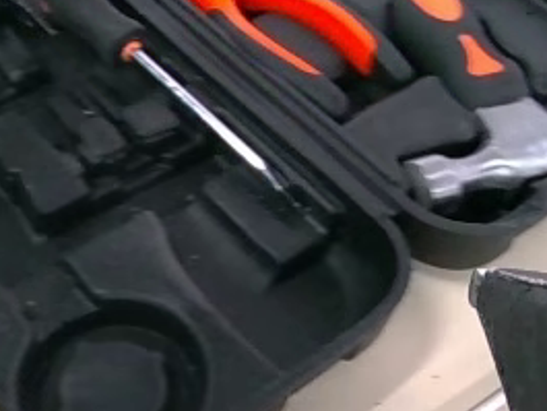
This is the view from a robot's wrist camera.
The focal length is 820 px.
Q: Let me know whether the surface at (65, 65) is farther from the camera than 0.5 m.
a. No
b. Yes
A: a. No
Q: Work out which of the surface at (494, 294) and the surface at (42, 127) is closer to the camera.
a. the surface at (42, 127)
b. the surface at (494, 294)
A: b. the surface at (494, 294)
Q: Using depth, how far is the surface at (242, 176) from the surface at (494, 294)?
a. 0.386 m
b. 0.202 m
A: b. 0.202 m
Q: Please determine whether the surface at (263, 343) is closer to the camera than the surface at (242, 176).
a. Yes
b. No
A: a. Yes
